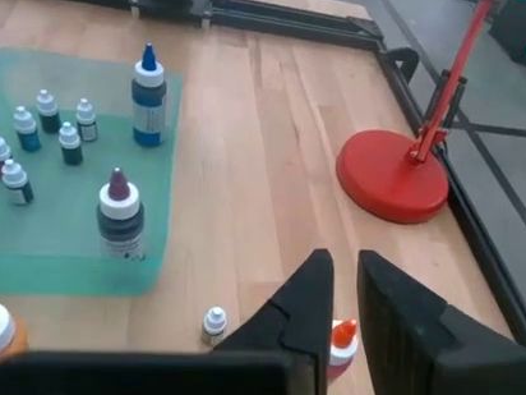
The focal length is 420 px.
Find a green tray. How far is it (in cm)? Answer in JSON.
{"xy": [42, 232], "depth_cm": 37.0}
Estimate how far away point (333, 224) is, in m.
0.471
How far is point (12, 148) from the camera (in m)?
0.421
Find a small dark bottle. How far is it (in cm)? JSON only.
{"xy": [68, 134], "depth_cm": 40.0}
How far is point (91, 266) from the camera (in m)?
0.309
